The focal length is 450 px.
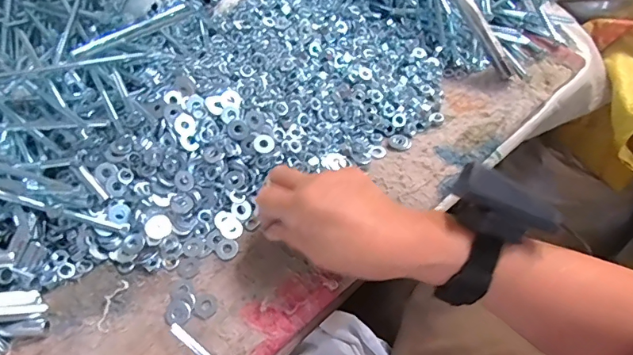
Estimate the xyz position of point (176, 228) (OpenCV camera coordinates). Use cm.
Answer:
(-12.2, 4.4, 39.1)

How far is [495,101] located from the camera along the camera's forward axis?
489mm

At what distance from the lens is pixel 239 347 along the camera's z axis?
0.33 meters

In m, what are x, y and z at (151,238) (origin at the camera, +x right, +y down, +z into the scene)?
(-0.141, 0.053, 0.386)

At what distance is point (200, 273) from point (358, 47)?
0.979ft

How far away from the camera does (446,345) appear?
1.592ft

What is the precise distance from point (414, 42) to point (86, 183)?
0.38m

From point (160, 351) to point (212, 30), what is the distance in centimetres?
32.9

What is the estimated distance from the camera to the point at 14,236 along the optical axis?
35.7 centimetres

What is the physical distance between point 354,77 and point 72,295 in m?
0.33

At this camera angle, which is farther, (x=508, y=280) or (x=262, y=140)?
(x=262, y=140)

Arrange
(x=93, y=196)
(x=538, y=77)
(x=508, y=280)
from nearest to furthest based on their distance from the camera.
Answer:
(x=508, y=280) < (x=93, y=196) < (x=538, y=77)

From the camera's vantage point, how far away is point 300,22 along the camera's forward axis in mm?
495

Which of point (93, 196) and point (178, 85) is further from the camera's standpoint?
point (178, 85)

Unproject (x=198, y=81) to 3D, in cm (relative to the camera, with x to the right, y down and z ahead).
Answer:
(-11.2, -9.1, 42.8)

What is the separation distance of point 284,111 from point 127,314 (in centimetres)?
21.9

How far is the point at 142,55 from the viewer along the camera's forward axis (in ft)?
1.49

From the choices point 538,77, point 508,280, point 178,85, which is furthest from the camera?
point 538,77

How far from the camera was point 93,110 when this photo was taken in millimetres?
426

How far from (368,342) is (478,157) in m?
0.24

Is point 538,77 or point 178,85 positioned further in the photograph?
point 538,77

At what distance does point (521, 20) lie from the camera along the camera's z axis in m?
0.56

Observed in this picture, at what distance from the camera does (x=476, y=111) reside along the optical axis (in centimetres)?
48.5
